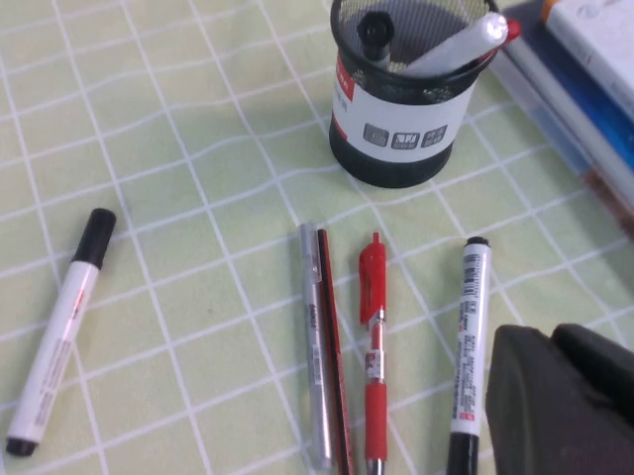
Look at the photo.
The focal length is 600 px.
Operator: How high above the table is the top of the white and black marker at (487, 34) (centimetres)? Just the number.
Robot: 13.8
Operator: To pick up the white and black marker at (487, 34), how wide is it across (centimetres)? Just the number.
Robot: 1.5
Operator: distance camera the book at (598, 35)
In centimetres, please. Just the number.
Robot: 37.0
